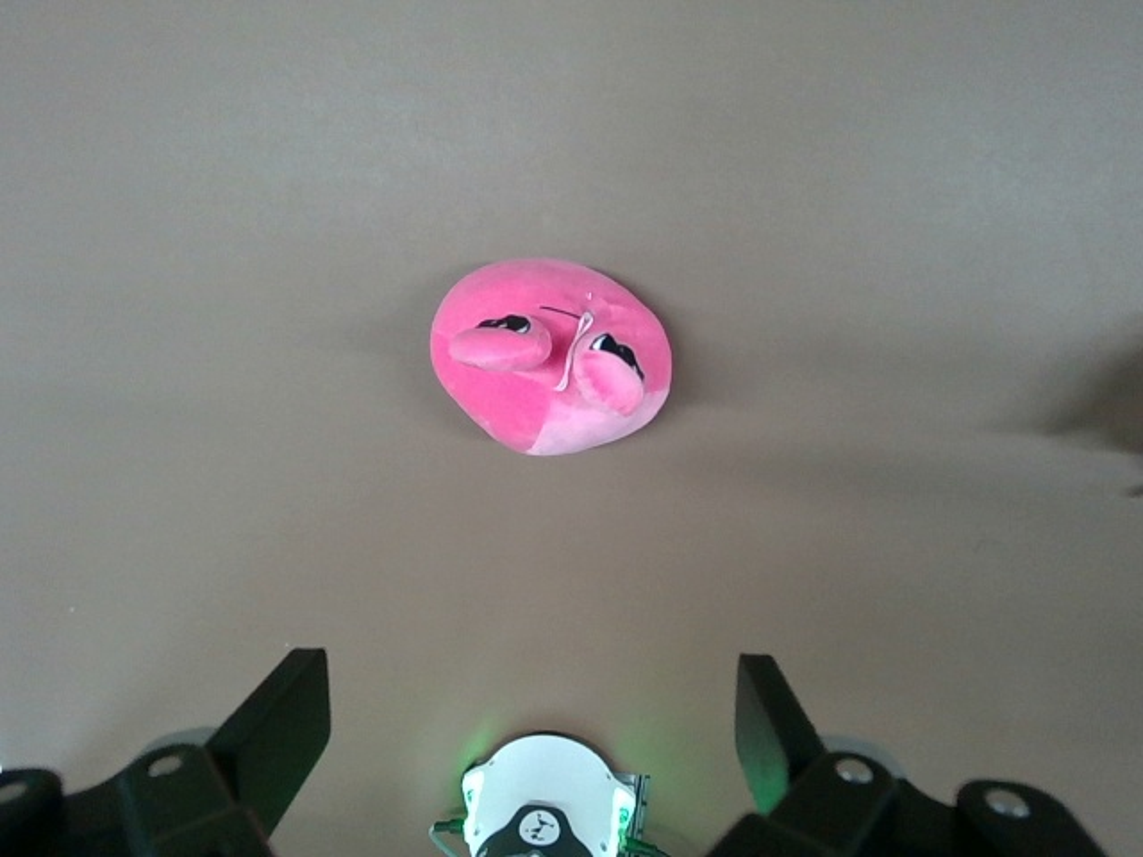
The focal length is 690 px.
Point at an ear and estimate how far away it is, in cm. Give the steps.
Pixel: (513, 343)
Edges: (449, 342), (550, 342)
Size in pixels = 550 - 449 = 101 px
Actual size: about 6.6 cm
Distance = focal length * actual size / size in pixels = 690 * 6.6 / 101 = 45.1 cm
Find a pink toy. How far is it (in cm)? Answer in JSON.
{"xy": [549, 352], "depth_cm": 43.6}
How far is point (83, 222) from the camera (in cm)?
60.8
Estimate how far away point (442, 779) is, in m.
0.75
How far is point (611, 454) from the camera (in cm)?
62.7
